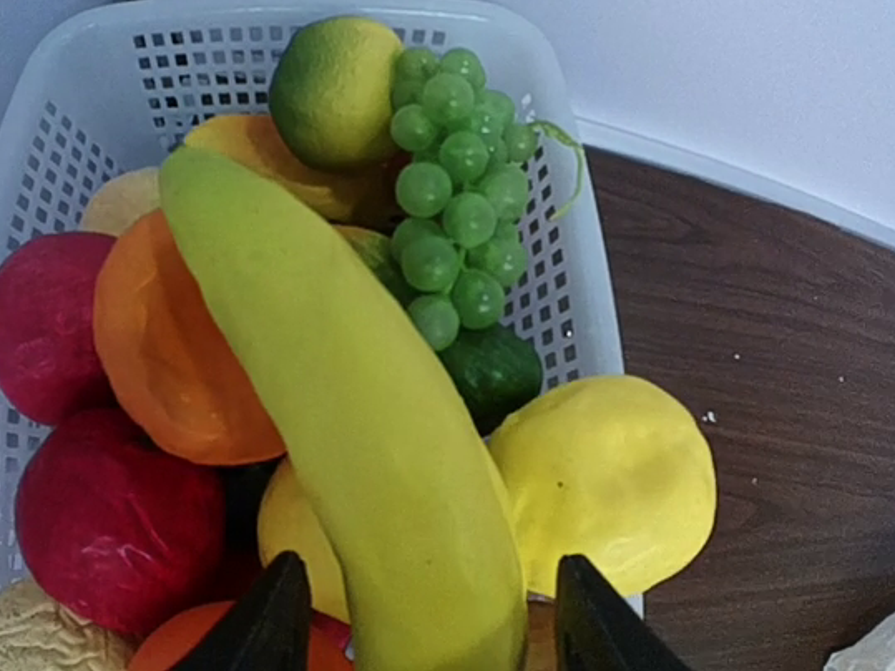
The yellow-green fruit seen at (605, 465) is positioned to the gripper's right.
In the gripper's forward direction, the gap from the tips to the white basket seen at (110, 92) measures 8 in.
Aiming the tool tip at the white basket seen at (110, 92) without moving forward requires 7 in to the left and 3 in up.
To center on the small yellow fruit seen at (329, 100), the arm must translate left.
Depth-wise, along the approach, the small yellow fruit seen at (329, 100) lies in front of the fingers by 6 in.
